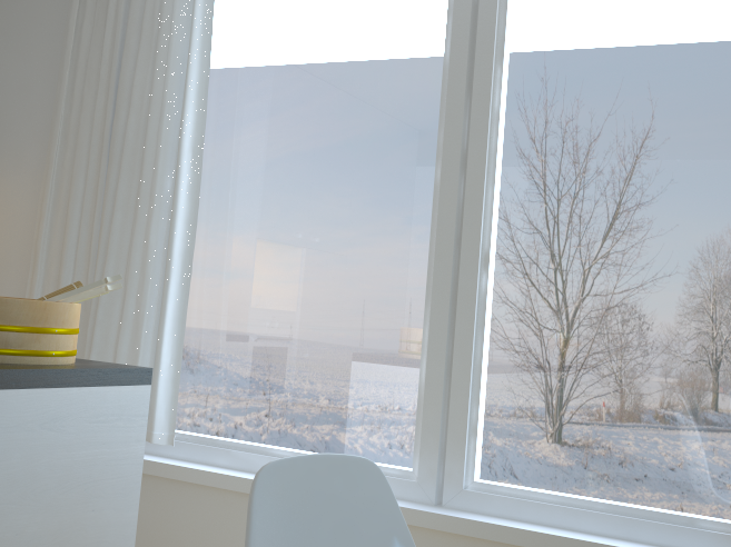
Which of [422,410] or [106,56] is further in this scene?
[106,56]

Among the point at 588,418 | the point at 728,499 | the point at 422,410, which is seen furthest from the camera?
the point at 422,410

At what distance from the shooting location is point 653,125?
2972mm

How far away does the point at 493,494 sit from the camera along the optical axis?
3.08 m

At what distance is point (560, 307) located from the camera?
120 inches

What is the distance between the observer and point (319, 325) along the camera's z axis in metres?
3.42

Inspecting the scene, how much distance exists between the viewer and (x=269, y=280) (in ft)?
11.5

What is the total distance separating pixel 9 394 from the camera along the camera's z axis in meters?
1.93

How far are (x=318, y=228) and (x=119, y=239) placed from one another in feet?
2.47

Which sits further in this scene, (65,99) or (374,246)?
(65,99)

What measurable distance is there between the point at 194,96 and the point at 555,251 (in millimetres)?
1434

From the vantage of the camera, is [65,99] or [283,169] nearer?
[283,169]

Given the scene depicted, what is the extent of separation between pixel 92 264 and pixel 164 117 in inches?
24.2

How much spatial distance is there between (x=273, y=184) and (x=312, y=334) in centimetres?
57

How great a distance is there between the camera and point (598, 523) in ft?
9.60

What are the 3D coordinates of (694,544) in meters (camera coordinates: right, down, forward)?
(0.91, 0.75, 2.81)

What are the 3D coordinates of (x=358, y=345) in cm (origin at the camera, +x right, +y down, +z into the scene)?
(-2, 24, 335)

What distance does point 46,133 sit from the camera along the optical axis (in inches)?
155

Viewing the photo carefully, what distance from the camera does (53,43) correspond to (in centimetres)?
395

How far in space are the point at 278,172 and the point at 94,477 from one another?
1619mm

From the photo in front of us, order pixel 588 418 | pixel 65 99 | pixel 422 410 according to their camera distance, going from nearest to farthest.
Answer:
1. pixel 588 418
2. pixel 422 410
3. pixel 65 99

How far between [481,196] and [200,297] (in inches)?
45.1

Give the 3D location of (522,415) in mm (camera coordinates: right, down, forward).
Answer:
(481, 435, 3080)
